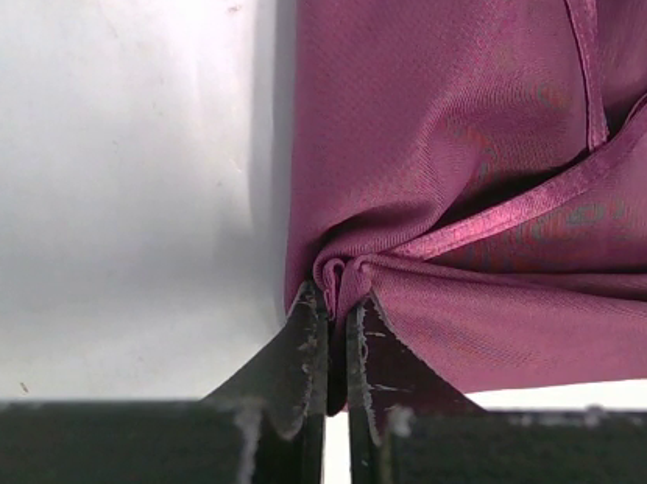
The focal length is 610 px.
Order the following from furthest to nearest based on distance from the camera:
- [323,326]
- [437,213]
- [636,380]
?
[636,380], [437,213], [323,326]

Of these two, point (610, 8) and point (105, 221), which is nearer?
point (105, 221)

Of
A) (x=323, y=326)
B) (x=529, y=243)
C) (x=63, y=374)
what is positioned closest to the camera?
(x=323, y=326)

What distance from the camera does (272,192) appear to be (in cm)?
15.0

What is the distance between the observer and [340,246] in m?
0.147

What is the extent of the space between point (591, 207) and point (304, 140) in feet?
0.348

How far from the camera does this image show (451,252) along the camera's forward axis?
17.2 centimetres

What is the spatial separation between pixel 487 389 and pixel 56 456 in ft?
0.593

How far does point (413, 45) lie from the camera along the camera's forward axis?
14.4cm

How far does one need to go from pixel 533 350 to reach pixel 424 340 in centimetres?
4.6

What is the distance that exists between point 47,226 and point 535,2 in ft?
0.442

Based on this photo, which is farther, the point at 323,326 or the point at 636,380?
the point at 636,380

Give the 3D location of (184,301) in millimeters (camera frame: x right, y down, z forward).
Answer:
(-33, 14, 146)

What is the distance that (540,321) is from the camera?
0.617 feet

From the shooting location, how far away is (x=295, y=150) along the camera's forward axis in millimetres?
144

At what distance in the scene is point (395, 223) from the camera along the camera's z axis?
0.154m

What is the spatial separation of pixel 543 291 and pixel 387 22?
9.8 cm

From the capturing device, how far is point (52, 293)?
131 millimetres

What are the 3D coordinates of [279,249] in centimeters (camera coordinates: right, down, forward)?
(-1.1, 0.2, 15.4)

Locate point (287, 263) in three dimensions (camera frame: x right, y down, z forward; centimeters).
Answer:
(-0.9, 0.5, 15.1)

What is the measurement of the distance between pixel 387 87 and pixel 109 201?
0.224 feet

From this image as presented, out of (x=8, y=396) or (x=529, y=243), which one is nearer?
(x=8, y=396)

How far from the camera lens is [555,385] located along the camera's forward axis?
210 mm
